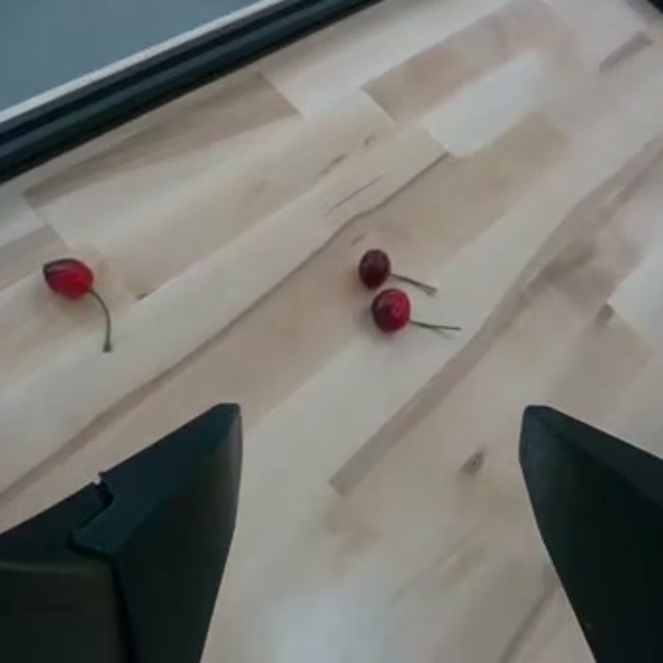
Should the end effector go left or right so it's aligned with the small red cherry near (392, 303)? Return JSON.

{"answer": "right"}

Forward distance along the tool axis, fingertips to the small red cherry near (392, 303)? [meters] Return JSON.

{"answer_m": 0.229}

